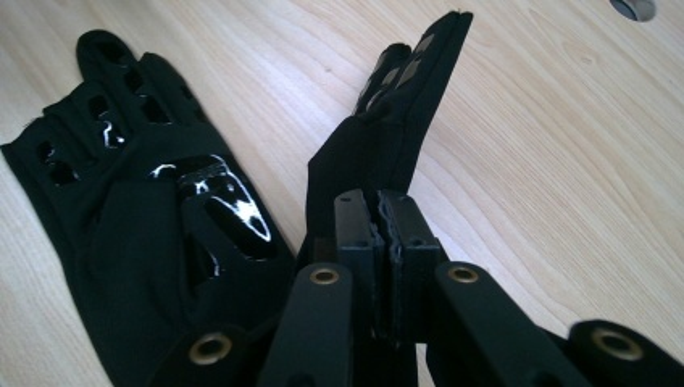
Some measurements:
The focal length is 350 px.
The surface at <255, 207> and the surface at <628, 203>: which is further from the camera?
The surface at <628, 203>.
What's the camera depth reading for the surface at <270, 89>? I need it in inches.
Around 8.8in.
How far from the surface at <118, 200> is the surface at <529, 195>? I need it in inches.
Around 9.7in.
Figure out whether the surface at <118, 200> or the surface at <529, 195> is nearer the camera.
The surface at <118, 200>.
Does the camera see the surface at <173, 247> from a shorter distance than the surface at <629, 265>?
Yep.
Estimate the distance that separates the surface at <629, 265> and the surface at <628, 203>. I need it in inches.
Around 1.8in.
